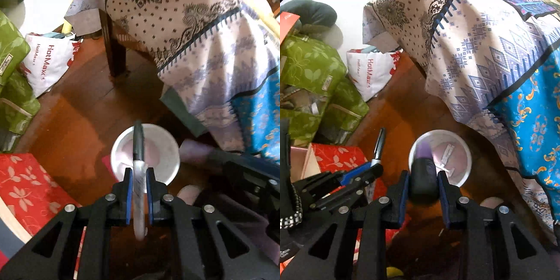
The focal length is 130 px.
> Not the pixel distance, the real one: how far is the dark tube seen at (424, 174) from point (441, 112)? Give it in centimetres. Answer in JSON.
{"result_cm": 51.5}
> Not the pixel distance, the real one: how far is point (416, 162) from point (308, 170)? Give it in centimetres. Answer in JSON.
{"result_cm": 63.4}
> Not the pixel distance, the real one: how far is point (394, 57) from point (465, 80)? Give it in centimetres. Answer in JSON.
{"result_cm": 68.2}
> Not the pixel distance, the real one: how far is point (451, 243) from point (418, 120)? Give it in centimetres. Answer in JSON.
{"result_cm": 62.7}
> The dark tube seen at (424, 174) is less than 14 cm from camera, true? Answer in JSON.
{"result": true}
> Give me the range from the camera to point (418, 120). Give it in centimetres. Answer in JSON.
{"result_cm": 62.8}
